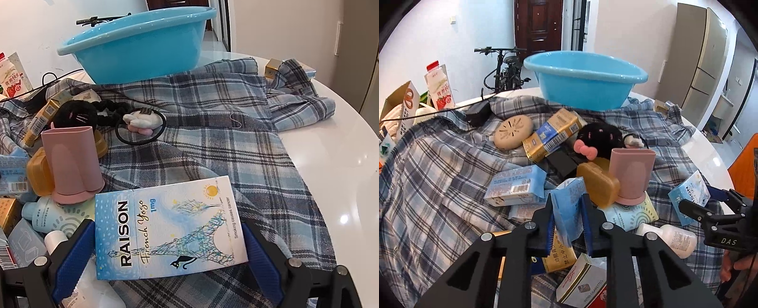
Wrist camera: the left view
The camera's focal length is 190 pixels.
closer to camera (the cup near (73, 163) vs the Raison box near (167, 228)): Raison box
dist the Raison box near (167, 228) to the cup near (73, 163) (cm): 10
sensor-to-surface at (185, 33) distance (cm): 24
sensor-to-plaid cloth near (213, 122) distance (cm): 22
